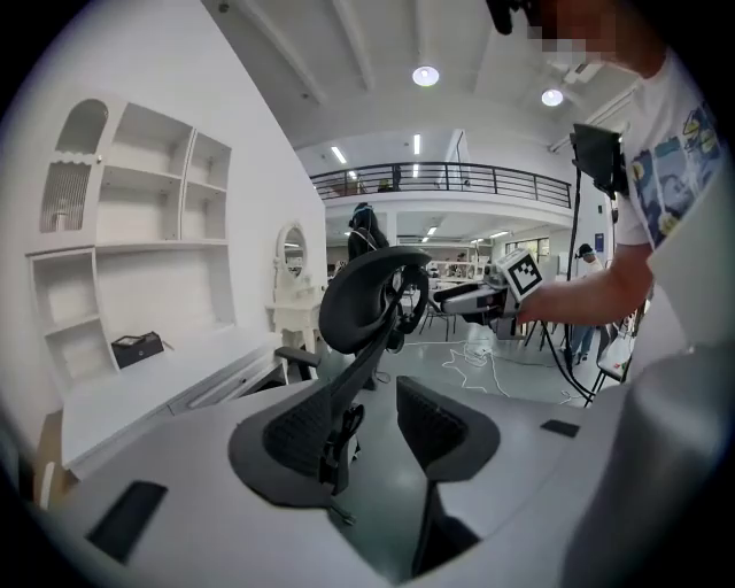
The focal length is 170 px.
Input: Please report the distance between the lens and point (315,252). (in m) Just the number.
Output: 2.29
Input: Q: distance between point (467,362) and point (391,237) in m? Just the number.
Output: 3.27
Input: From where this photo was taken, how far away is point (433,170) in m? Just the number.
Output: 3.69
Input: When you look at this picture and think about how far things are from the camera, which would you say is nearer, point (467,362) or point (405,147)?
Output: point (467,362)
